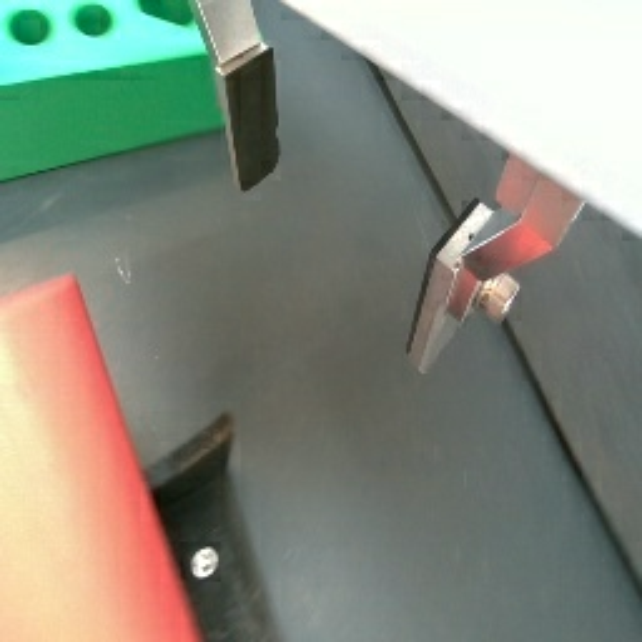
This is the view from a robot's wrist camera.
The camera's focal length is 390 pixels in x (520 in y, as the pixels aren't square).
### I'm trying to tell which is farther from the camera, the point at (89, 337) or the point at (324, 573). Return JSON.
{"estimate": "point at (324, 573)"}

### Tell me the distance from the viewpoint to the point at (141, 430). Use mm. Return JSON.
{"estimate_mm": 205}

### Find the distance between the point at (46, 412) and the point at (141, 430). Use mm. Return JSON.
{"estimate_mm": 111}

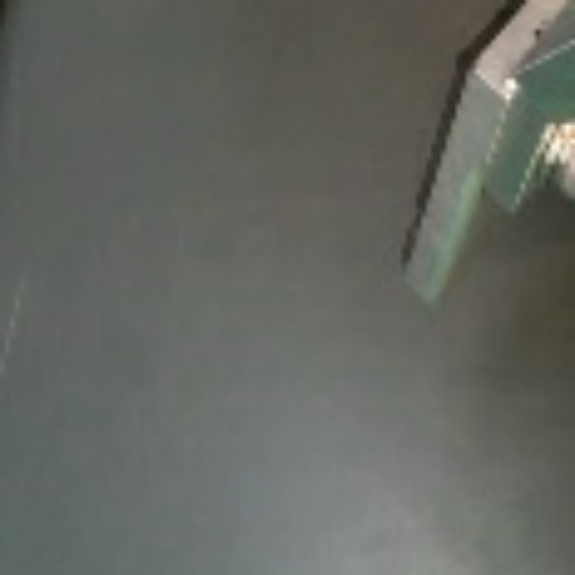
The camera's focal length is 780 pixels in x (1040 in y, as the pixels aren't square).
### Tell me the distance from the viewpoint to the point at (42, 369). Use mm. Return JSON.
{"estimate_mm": 264}

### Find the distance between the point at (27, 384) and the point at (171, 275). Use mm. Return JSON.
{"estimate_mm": 59}

